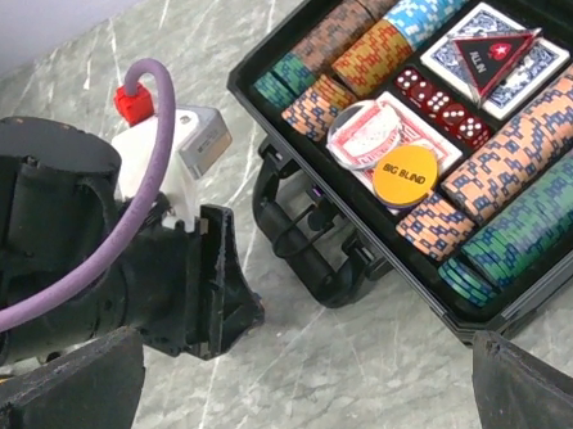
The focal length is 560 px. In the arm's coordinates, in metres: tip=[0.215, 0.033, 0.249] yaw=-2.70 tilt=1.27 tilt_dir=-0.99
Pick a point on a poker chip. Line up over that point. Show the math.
Poker chip: pixel (571, 105)
Going straight down, the gripper lands at: (474, 425)
Offset right in the image: about 0.088 m
Offset up in the image: about 0.190 m
Image right, in the arm's axes = (cos(yaw), sin(yaw)) = (cos(-2.70), sin(-2.70)) = (-0.904, -0.427)
Image up, in the arm's axes = (-sin(yaw), cos(yaw)) = (0.427, -0.904)
Move = offset right * image right + offset up * image up = 0.088 * (-0.904, -0.427) + 0.190 * (0.427, -0.904) = (0.002, -0.209) m
New position = tip + move = (0.215, 0.033) + (0.002, -0.209) = (0.217, -0.176) m
Length of the move = sqrt(0.002^2 + (-0.209)^2) = 0.209 m
Lined up before the move (within 0.02 m)? 0.209 >= 0.02, so no
